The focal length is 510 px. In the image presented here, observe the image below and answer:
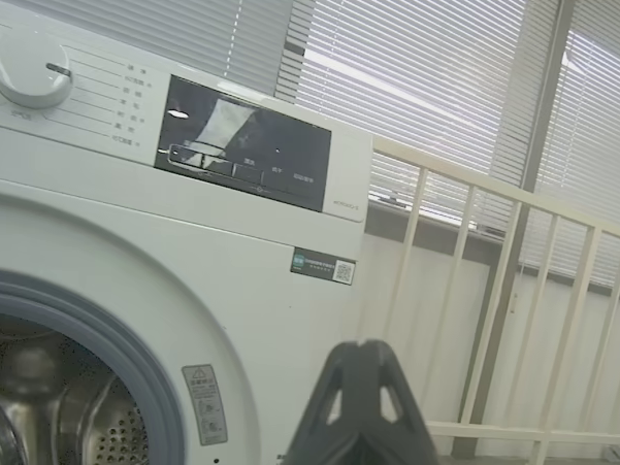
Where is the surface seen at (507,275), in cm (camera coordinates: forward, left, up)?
(143.8, -57.9, -12.9)

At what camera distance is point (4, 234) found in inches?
15.90

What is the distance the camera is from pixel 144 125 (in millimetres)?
437

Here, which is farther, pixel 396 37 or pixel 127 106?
pixel 396 37

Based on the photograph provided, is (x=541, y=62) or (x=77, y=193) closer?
(x=77, y=193)

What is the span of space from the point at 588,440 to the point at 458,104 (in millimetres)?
1168

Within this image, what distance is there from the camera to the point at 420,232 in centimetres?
138.7

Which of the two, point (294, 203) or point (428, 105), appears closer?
point (294, 203)

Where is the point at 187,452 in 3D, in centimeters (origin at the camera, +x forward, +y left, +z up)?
(46.4, 11.0, -19.9)

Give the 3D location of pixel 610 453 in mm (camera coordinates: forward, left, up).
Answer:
(1637, -1060, -784)

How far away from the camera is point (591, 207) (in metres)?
1.617

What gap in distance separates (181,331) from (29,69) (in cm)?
23.3

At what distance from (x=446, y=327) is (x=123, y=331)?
46.34 inches

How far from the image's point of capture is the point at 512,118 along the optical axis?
152.3 centimetres

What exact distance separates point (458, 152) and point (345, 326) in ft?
3.617

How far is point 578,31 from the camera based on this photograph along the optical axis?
159.4 cm

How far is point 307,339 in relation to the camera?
47.9 centimetres

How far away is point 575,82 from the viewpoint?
159.2cm

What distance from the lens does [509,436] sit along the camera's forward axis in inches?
58.72

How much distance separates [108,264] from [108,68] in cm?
15.6

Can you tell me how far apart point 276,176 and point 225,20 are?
0.928 metres
